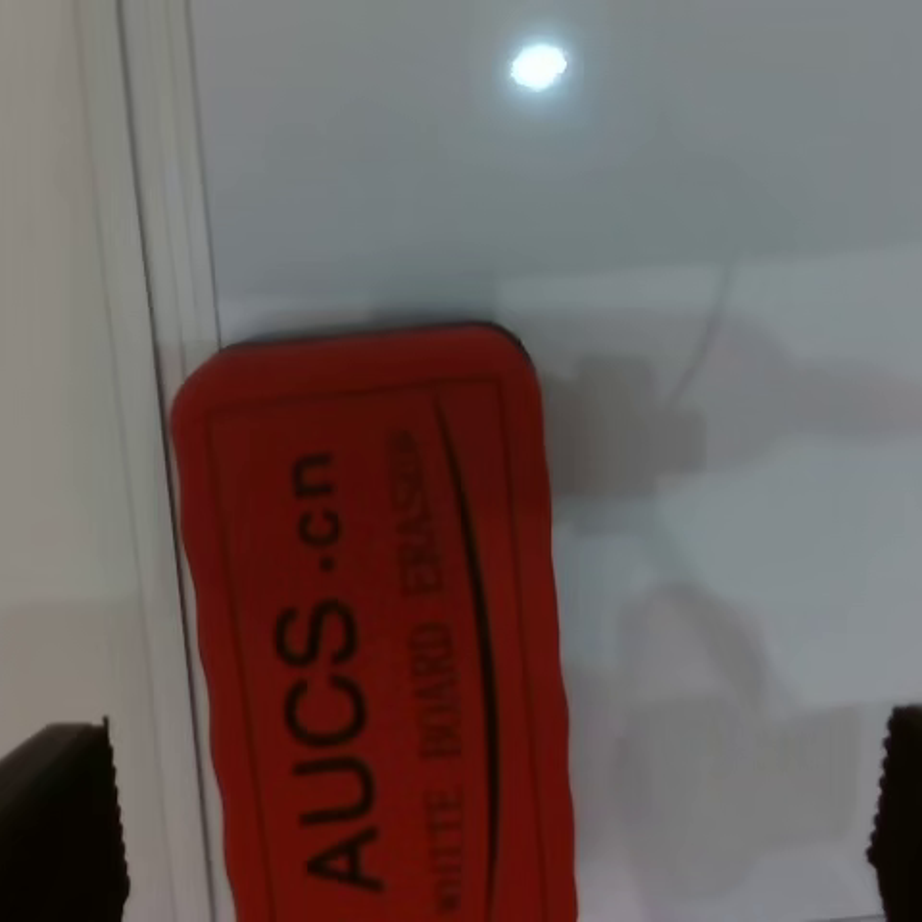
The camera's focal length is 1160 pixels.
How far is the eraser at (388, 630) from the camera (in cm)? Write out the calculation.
Actual size ≈ 5.4 cm
Endpoints: (201, 646), (557, 617)
Size in pixels = sqrt((557 - 201)^2 + (646 - 617)^2) = 357 px
Depth = focal length * actual size / size in pixels = 1160 * 5.4 / 357 = 17.5 cm
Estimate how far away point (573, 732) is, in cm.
20.0
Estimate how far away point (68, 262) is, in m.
0.181
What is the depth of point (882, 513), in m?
0.196
